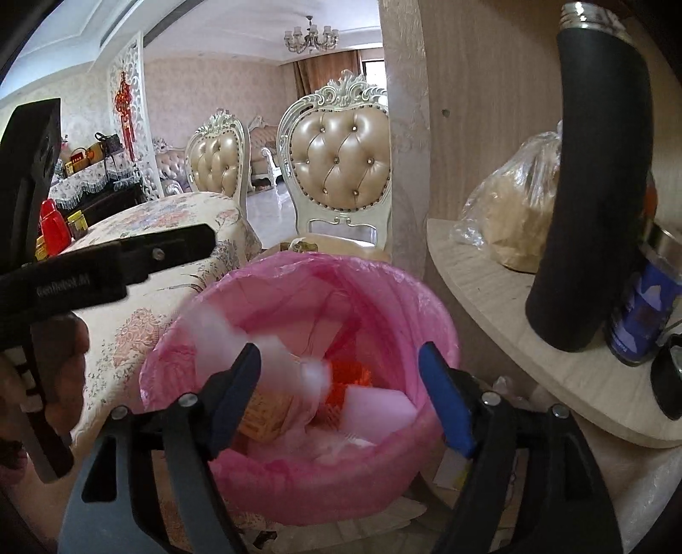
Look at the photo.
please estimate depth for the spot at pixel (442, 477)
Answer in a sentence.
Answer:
Its depth is about 12.9 inches.
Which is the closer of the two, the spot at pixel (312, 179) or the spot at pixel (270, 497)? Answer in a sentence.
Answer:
The spot at pixel (270, 497) is closest.
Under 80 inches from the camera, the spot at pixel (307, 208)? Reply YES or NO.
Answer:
YES.
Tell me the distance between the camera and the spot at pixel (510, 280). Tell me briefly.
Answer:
7.5 inches.
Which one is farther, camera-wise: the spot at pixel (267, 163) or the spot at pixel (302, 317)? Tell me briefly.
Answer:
the spot at pixel (267, 163)
